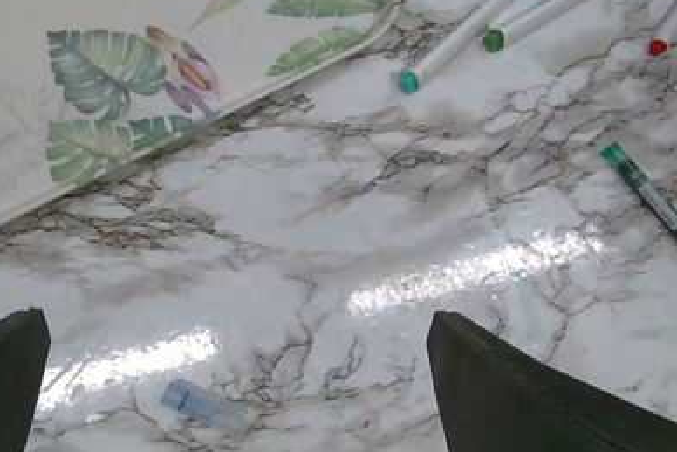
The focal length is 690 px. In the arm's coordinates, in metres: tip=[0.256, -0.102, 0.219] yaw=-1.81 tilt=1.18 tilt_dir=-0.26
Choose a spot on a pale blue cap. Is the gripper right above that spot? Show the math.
Pale blue cap: pixel (203, 407)
Going straight down, the gripper lands at: (230, 397)
Error right in the image: about -0.013 m
Error up in the image: about -0.004 m
Image right, in the arm's axes = (cos(yaw), sin(yaw)) = (cos(-1.81), sin(-1.81)) = (-0.237, -0.972)
Image up, in the arm's axes = (-sin(yaw), cos(yaw)) = (0.972, -0.237)
Move = error right * image right + error up * image up = -0.013 * (-0.237, -0.972) + (-0.004) * (0.972, -0.237) = (-0.001, 0.014) m
Goal = tip + move = (0.256, -0.102) + (-0.001, 0.014) = (0.255, -0.088) m
Length of the move = sqrt((-0.001)^2 + 0.014^2) = 0.014 m
Lined up (within 0.02 m)? 0.014 < 0.02, so yes
